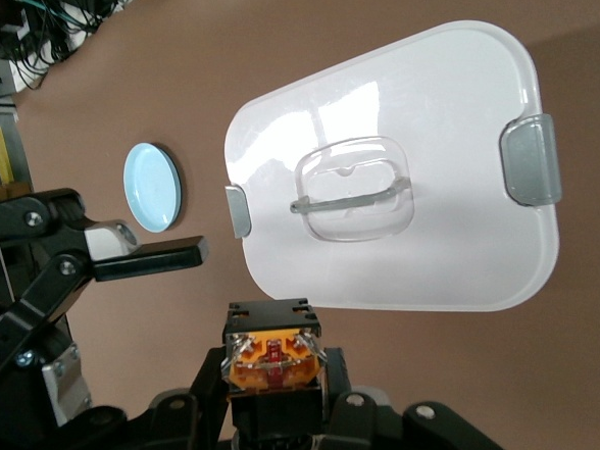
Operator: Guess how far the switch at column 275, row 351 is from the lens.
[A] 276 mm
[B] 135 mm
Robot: [B]
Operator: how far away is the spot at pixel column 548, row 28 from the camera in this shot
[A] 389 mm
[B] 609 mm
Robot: [A]
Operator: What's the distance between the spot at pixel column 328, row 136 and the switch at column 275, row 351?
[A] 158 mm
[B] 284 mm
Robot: [B]
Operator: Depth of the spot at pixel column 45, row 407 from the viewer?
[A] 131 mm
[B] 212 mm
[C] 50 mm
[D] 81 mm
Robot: [B]
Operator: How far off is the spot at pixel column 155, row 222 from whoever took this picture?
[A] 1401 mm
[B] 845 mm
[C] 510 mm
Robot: [B]
